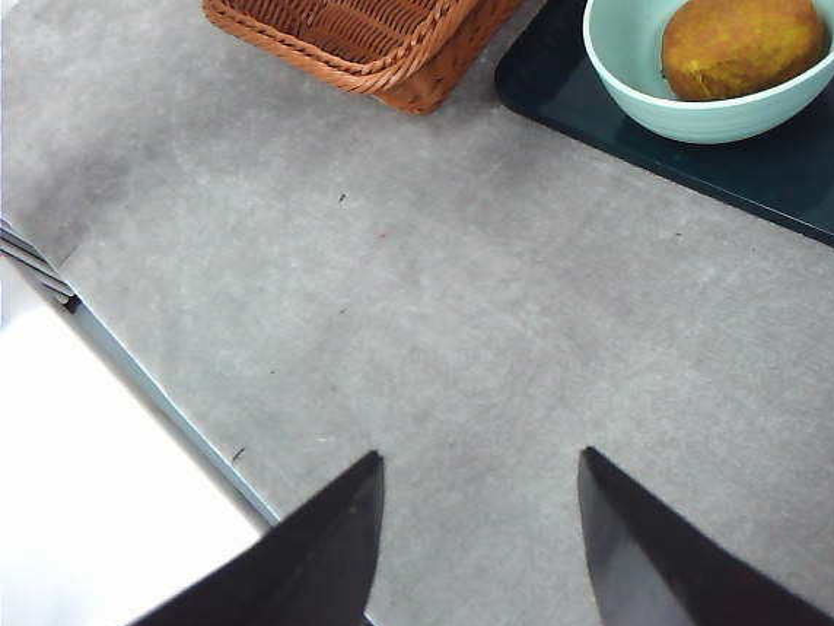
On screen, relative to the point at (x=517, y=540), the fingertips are higher.
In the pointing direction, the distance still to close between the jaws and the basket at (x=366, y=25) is 0.379 m.
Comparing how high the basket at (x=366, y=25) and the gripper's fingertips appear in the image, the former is higher.
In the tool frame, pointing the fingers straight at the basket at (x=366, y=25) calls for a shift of 0.075 m left and 0.092 m up.
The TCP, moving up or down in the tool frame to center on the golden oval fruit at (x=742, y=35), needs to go 0.081 m up.
